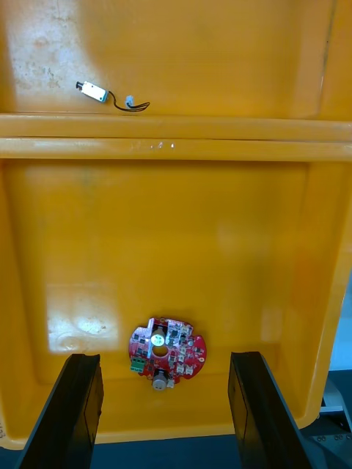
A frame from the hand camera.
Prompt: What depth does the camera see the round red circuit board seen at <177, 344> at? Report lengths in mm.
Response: 330 mm

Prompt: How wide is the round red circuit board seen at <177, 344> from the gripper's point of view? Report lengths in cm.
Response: 9.0 cm

